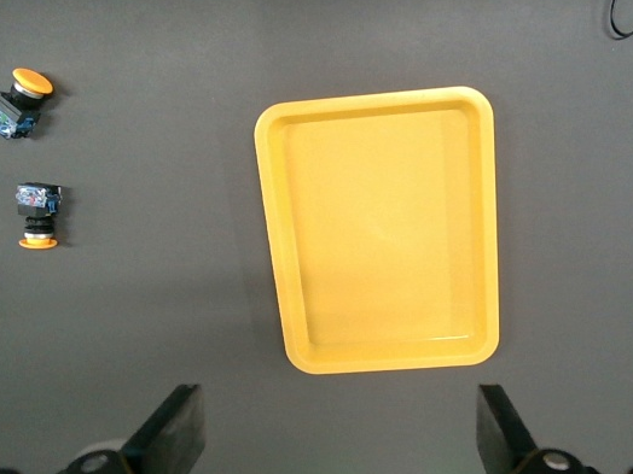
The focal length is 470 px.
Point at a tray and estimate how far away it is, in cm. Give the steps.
Pixel: (378, 181)
Opposite edges: (371, 95), (390, 369)
Size in pixels = √((390 - 371)² + (369 - 95)²) = 275 px
Real size ≈ 33.6 cm
Depth = focal length × real size / size in pixels = 470 × 33.6 / 275 = 57.4 cm
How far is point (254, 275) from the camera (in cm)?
59.9
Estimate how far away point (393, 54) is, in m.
0.527
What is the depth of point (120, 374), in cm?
64.4
